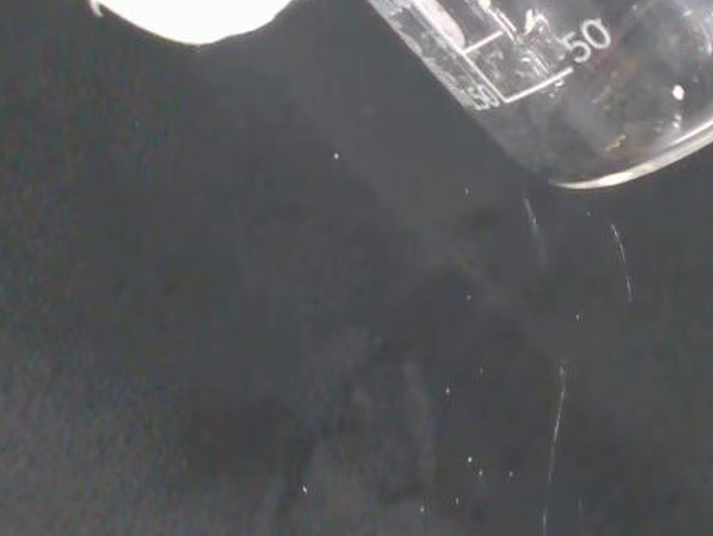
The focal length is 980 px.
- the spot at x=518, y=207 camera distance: 311 mm
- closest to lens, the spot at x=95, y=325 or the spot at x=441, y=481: the spot at x=95, y=325
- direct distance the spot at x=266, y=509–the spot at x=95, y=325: 74 mm
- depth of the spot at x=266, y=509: 288 mm
